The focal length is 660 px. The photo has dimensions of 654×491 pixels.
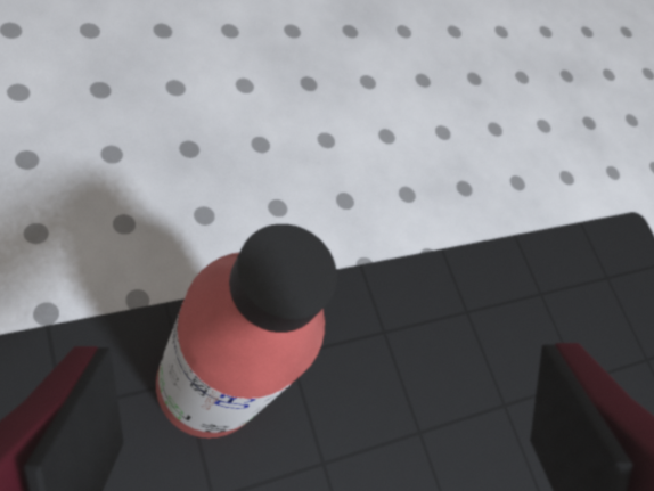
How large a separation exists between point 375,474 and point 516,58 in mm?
316

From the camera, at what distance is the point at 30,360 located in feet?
0.960

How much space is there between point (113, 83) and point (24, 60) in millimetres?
47

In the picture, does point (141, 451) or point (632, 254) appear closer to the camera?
point (141, 451)

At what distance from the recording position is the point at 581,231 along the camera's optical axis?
1.410 feet

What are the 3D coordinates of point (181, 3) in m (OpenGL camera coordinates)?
(-0.089, 0.149, -0.405)

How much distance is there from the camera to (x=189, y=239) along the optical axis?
34.1 centimetres

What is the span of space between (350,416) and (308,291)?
6.15 inches

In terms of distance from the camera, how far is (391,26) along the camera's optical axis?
1.490ft

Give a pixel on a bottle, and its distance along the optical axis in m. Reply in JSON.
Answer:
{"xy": [246, 330], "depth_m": 0.201}

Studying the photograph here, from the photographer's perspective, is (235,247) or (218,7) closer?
(235,247)

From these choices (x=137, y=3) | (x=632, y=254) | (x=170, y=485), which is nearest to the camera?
(x=170, y=485)

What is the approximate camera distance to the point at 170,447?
29.6 cm

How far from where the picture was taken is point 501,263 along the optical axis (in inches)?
15.69

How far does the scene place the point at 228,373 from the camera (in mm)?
213

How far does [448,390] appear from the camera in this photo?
352 millimetres

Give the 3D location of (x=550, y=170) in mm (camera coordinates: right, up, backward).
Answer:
(150, 50, -445)

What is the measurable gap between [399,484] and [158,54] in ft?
0.890
